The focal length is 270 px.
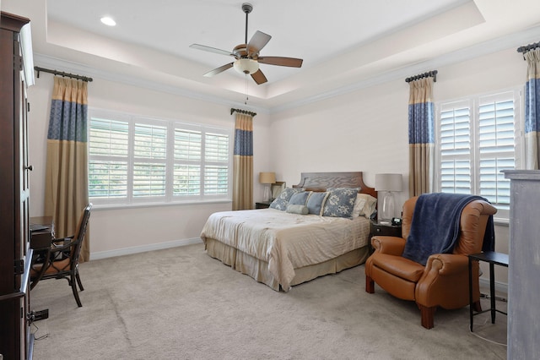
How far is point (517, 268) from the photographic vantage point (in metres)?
1.26

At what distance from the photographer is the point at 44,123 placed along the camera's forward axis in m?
3.76

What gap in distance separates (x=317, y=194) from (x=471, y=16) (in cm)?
285

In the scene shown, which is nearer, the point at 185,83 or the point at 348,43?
the point at 348,43

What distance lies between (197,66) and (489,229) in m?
4.50

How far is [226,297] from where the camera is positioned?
2.87m

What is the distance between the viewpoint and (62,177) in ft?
12.4

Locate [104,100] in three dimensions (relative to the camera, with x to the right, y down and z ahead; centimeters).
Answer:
(-258, -124, 421)

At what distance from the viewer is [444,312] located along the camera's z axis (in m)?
2.58

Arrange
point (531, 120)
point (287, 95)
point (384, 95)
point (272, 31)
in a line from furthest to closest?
point (287, 95), point (384, 95), point (272, 31), point (531, 120)

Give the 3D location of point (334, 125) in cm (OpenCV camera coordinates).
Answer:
(118, -99, 494)

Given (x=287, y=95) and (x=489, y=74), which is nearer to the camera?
(x=489, y=74)

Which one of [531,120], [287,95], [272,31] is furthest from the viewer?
[287,95]

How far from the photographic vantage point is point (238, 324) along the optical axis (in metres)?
2.36

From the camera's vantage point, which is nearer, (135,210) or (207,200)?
(135,210)

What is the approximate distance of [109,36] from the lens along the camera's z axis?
368cm

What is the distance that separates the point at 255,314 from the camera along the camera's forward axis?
2.52 m

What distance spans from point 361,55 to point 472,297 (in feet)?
10.6

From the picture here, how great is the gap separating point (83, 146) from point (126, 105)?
0.95 metres

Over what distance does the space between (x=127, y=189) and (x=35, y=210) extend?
1.19 metres

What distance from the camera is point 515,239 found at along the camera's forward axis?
1.27 meters

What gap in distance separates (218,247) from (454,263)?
9.81ft

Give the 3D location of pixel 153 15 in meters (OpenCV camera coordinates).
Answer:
(-1.35, -1.91, 3.16)
